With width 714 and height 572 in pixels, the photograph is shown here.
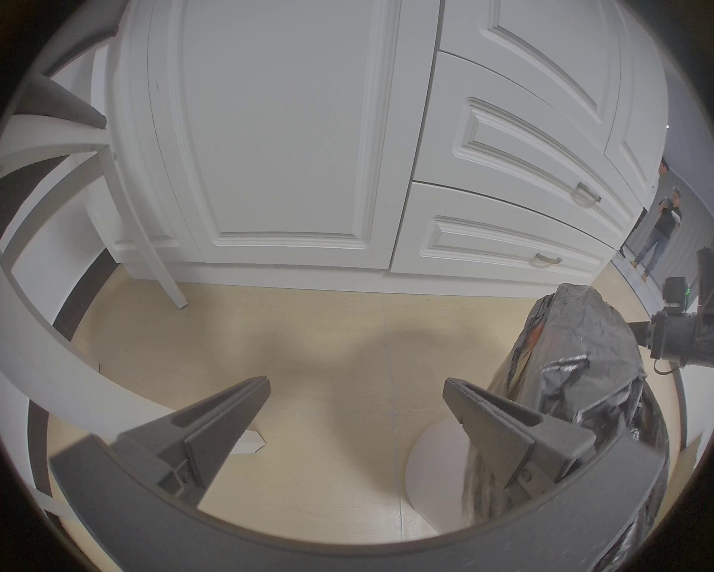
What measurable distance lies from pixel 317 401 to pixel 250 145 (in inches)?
15.76

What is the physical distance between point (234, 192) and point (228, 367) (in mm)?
308

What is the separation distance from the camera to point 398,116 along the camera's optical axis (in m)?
0.19

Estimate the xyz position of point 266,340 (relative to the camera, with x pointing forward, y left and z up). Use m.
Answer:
(0.351, 0.175, -0.106)

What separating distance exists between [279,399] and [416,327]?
0.30m

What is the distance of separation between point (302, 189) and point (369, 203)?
0.10m

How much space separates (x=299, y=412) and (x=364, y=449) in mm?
118

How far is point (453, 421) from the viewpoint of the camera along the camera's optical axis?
0.27 metres

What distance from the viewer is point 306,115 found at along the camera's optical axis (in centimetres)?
18.7

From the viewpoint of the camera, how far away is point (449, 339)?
38.0 cm

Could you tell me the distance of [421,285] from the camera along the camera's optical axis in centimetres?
42.9

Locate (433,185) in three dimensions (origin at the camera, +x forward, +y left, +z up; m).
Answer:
(0.258, -0.118, 0.153)

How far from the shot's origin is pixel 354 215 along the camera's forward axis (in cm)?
29.8

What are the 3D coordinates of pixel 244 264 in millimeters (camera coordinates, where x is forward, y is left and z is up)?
(376, 239, 47)

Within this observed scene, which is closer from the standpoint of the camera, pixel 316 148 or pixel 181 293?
pixel 316 148

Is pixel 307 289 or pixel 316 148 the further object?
pixel 307 289

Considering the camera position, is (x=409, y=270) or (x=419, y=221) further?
(x=409, y=270)

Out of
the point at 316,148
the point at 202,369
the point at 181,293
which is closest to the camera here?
the point at 316,148

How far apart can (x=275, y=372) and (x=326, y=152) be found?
359mm

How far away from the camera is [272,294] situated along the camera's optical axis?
0.43m

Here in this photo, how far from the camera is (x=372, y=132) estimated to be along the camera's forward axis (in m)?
0.21

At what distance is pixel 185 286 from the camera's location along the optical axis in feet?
1.35

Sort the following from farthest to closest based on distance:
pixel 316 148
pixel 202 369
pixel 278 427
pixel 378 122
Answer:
pixel 202 369 → pixel 278 427 → pixel 316 148 → pixel 378 122
